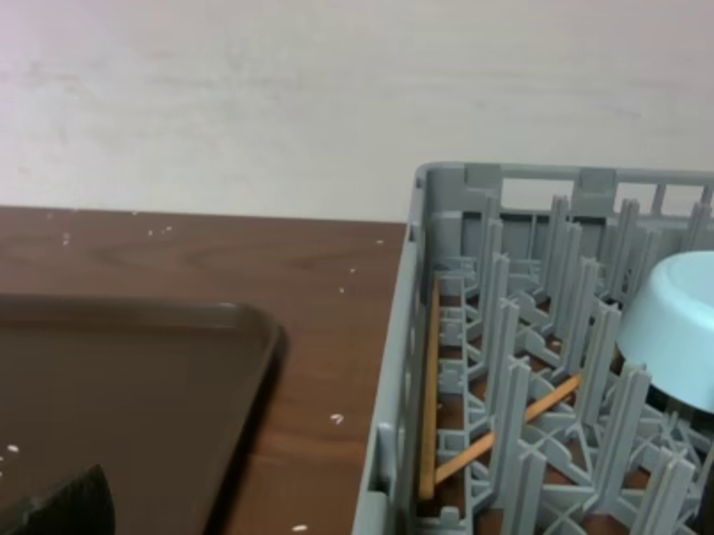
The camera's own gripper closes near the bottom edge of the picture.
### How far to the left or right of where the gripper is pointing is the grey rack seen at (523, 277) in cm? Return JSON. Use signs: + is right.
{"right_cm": 9.3}

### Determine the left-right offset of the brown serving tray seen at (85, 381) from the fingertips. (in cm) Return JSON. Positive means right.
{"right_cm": -21.6}

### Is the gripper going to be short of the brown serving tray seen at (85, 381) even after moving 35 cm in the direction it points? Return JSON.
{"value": false}

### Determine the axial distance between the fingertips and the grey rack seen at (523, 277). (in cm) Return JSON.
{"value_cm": 37.8}

